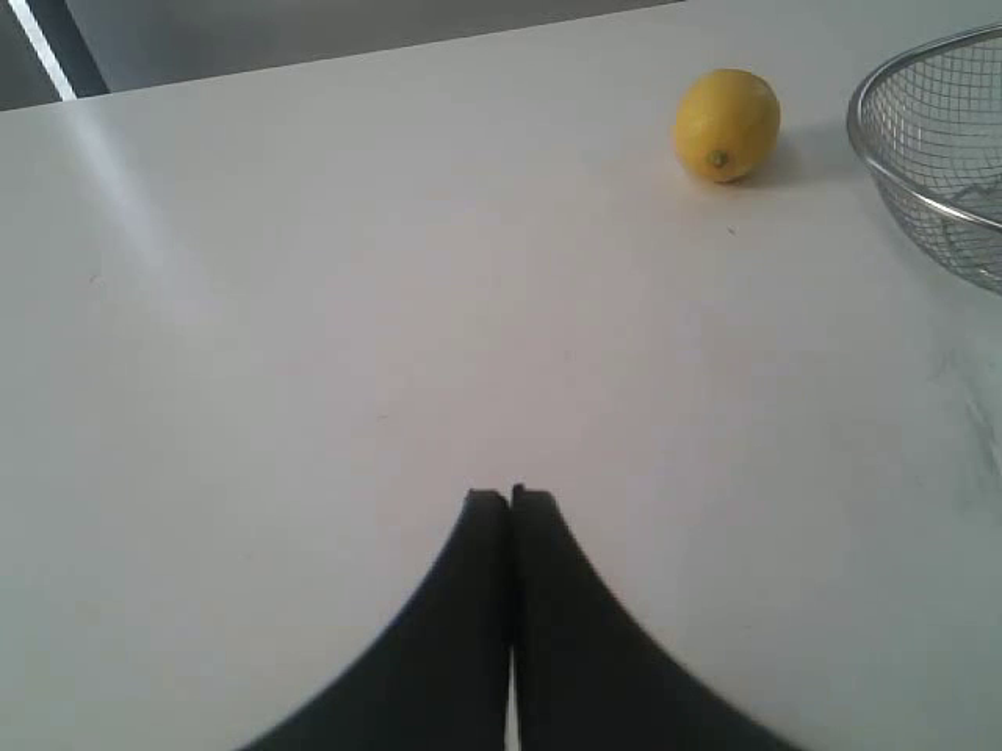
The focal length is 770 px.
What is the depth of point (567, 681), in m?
0.069
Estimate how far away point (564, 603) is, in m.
0.083
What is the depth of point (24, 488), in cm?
32.4
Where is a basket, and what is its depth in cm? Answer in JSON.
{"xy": [947, 141], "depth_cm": 40.2}
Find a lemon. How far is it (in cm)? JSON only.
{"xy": [727, 125], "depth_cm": 40.1}
